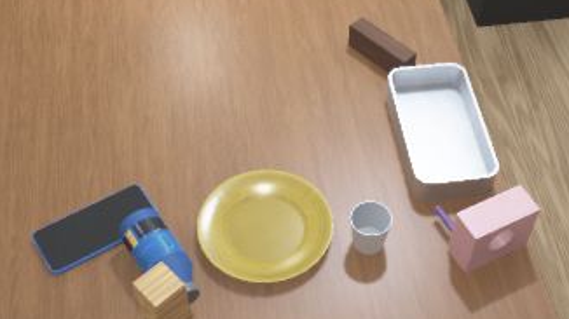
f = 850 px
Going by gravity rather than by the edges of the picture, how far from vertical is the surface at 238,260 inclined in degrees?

72

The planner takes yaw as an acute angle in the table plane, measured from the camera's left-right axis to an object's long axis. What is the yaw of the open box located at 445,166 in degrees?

83

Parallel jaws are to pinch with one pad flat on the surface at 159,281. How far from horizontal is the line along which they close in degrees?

90

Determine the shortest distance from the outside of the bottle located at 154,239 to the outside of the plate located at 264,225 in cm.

2.3

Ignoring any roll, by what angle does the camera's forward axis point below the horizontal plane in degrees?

52

